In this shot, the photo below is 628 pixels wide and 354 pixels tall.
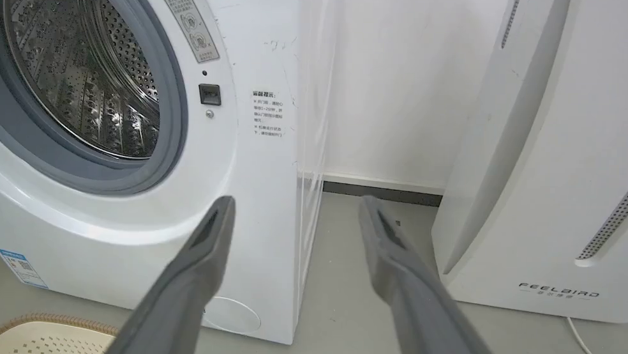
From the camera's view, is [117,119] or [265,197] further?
[117,119]

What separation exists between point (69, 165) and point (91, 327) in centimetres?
25.3

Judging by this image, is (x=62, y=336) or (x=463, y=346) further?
(x=62, y=336)

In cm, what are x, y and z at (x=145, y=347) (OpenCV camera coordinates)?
(-3.3, 3.4, 5.8)

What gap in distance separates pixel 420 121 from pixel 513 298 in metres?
0.452

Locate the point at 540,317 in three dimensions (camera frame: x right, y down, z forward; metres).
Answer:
(0.473, 0.293, 0.664)

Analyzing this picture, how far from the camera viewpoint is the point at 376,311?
2.173 feet

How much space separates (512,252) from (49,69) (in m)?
0.849

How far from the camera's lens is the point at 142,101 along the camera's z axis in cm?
65.9

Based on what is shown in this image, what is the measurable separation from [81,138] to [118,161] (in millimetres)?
85

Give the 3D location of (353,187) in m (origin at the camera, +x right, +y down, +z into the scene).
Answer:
(0.122, 0.033, 0.986)

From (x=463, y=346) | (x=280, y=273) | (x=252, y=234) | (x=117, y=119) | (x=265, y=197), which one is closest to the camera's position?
(x=463, y=346)

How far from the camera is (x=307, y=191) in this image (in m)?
0.497

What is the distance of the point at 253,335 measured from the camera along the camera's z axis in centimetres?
56.6

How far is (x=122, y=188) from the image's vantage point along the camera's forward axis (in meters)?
0.429

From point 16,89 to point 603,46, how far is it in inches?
31.56

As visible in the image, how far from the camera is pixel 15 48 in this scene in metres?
0.430

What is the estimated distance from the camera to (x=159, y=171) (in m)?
0.402

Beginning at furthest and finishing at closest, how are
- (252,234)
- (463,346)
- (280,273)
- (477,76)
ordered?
(477,76)
(280,273)
(252,234)
(463,346)

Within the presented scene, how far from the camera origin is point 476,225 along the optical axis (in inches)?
23.47

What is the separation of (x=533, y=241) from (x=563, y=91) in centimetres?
25.9

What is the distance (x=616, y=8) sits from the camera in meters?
0.358
